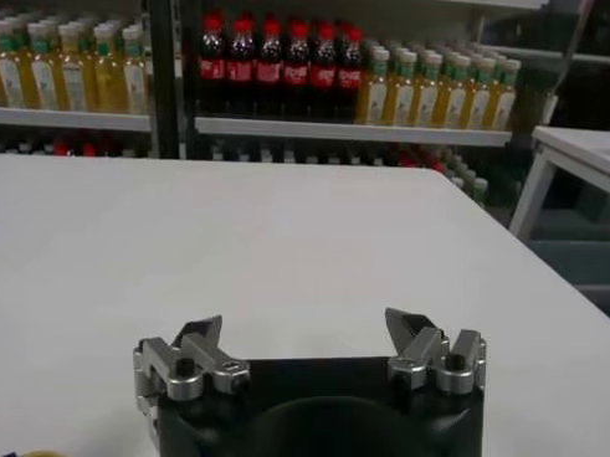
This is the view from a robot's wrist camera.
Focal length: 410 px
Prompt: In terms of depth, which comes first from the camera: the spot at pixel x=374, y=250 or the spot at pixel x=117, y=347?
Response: spot at pixel x=117, y=347

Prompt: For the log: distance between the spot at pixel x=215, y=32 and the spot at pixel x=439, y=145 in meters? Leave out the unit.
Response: 0.802

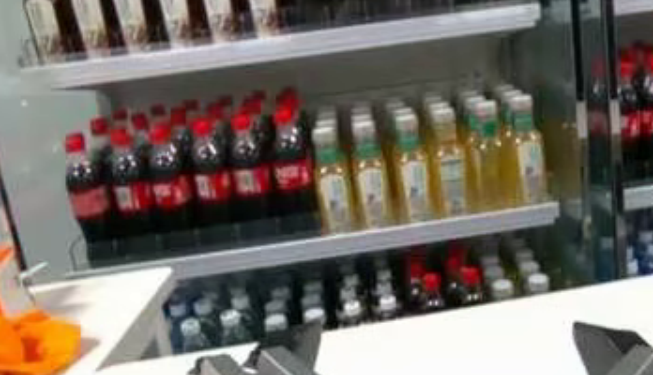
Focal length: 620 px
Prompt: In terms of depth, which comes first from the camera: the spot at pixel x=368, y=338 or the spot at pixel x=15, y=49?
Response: spot at pixel x=368, y=338

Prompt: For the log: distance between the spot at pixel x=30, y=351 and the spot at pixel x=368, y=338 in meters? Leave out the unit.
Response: 0.353

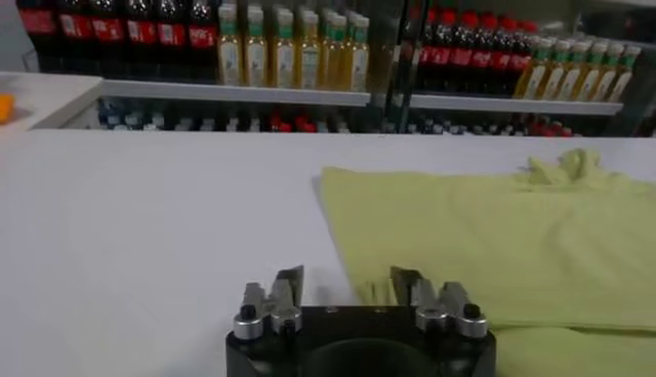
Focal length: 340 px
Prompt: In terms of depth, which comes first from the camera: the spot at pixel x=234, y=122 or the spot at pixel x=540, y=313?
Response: spot at pixel x=540, y=313

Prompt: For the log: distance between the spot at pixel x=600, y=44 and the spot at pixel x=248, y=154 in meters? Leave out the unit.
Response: 1.305

